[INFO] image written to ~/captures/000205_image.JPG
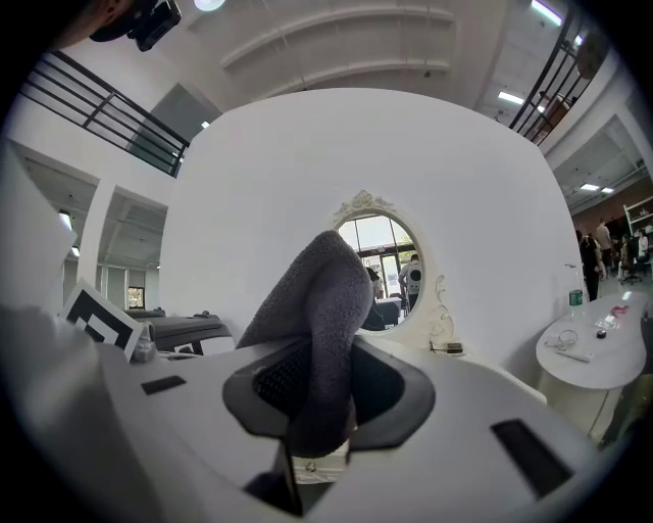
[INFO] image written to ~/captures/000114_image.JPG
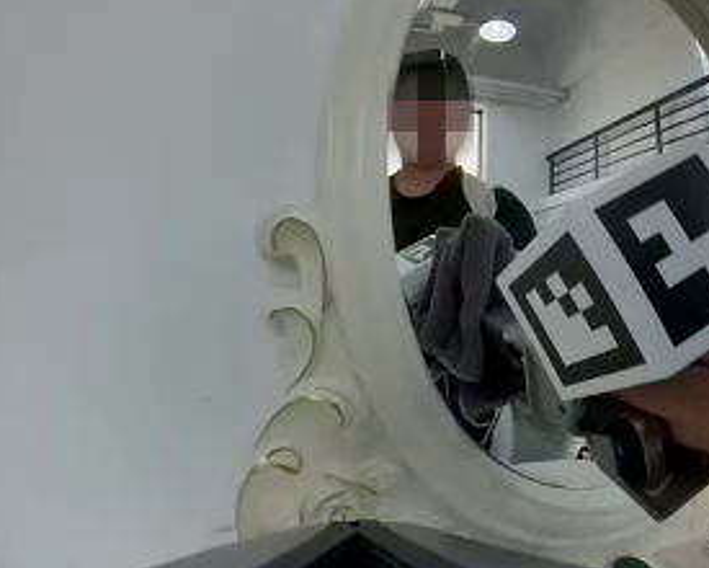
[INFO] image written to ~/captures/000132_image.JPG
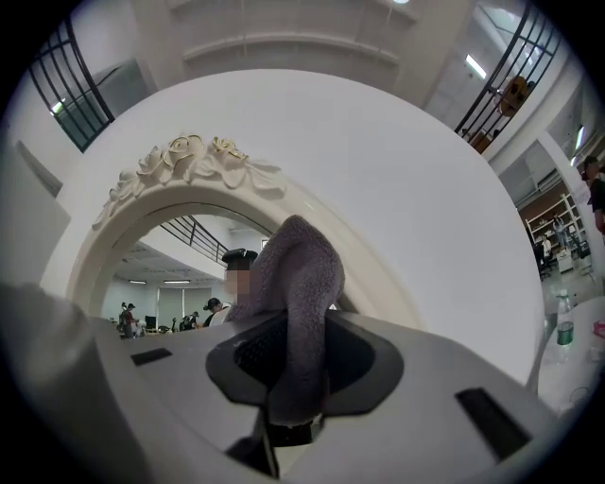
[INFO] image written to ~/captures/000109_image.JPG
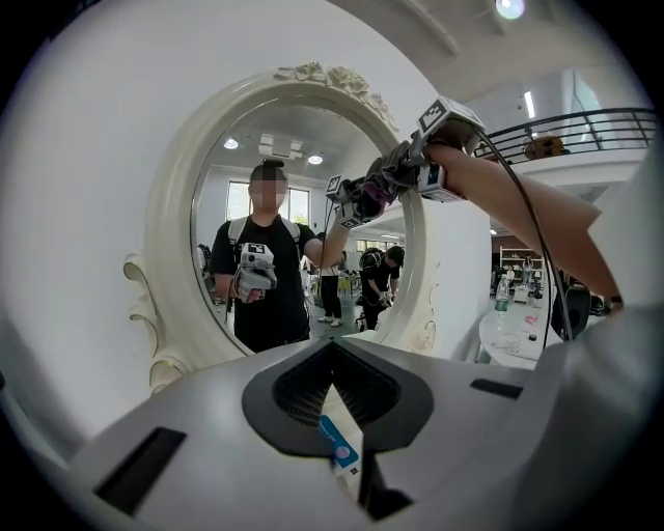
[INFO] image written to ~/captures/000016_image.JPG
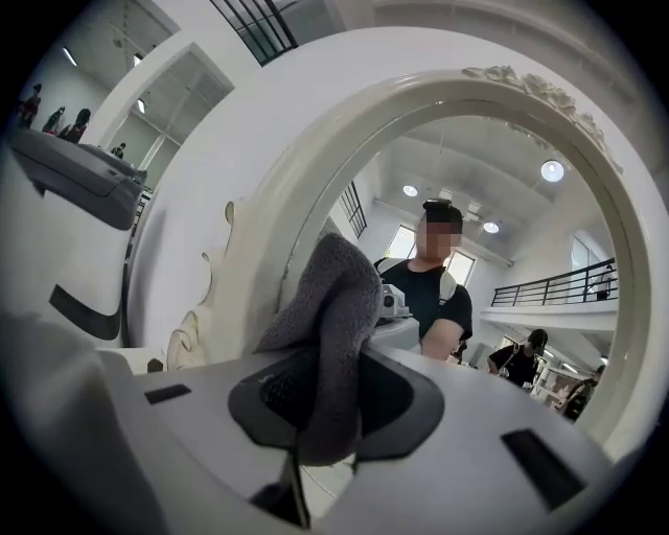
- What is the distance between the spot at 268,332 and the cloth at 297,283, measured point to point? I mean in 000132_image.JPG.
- 3.5 centimetres.
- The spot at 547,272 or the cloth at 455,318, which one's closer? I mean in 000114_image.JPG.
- The spot at 547,272.
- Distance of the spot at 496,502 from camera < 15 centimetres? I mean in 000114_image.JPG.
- No.
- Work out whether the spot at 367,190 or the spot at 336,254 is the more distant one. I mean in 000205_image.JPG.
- The spot at 367,190.
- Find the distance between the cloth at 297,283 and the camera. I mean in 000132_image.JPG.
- 9.3 centimetres.
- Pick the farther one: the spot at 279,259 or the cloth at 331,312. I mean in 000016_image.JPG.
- The spot at 279,259.
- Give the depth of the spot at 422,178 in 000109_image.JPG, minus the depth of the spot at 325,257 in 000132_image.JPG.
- 12.1 centimetres.
